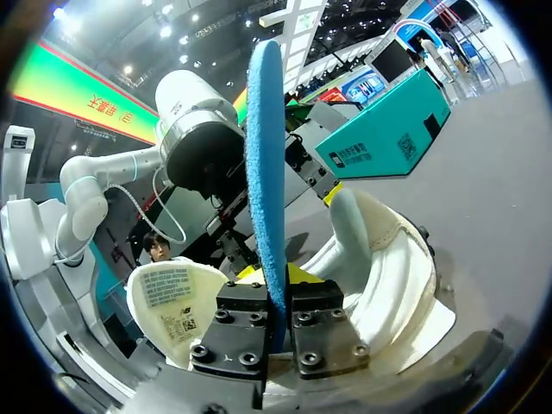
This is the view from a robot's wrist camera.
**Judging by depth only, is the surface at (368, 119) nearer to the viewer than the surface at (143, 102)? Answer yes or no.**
yes

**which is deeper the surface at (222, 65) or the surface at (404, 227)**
Looks like the surface at (222, 65).

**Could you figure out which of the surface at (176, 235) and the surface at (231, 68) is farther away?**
Farther: the surface at (231, 68)

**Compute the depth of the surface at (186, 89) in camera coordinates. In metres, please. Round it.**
Close to 0.2 meters.

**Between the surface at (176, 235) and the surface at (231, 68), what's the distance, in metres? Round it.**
About 5.6 meters, straight-line.

